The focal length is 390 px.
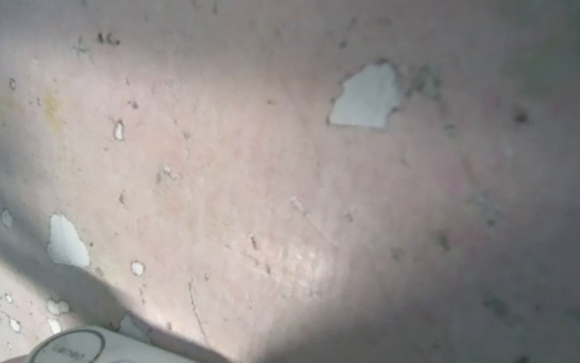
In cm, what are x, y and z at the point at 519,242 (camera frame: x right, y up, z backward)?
(3.5, -0.9, -6.7)

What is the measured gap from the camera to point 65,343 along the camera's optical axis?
104 millimetres

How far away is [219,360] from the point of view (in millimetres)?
100

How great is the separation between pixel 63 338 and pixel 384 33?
0.362 ft

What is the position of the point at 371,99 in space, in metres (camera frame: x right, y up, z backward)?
(0.013, 0.013, -0.070)

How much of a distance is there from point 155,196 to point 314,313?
0.150 feet

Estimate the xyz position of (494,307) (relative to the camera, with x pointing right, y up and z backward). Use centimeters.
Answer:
(3.3, -2.0, -7.0)

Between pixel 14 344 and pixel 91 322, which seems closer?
pixel 91 322

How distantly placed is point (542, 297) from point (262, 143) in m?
0.052

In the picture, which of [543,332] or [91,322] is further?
[91,322]

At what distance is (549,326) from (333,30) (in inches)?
2.20

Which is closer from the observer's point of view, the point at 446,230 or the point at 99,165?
the point at 446,230

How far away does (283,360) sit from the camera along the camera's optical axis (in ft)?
0.300

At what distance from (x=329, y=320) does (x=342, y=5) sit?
56 millimetres

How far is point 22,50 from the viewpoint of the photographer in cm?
10.1

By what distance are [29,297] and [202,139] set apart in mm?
105

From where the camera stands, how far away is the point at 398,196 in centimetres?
7.2

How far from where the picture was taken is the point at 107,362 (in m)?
0.098

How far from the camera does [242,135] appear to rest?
8.1cm

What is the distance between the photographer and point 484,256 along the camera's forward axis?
6.9 cm

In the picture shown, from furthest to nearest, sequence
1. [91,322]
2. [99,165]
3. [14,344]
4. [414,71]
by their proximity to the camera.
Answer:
[14,344]
[91,322]
[99,165]
[414,71]

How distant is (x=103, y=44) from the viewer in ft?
0.293

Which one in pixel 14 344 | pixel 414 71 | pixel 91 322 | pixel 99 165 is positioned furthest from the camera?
pixel 14 344
